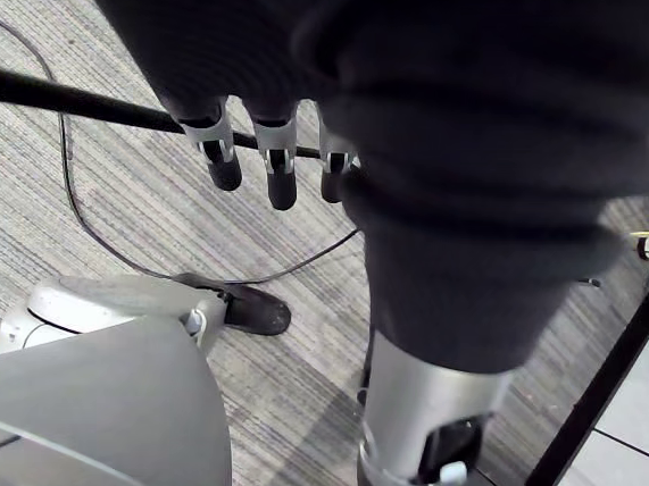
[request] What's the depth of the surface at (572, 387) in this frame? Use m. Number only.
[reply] 0.687
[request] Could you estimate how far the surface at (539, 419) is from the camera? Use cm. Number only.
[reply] 66.6
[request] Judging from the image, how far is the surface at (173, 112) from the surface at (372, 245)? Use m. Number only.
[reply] 0.097
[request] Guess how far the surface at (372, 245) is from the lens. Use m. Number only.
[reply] 0.064
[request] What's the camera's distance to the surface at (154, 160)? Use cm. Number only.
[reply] 52.5
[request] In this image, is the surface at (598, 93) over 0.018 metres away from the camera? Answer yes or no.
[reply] Yes.
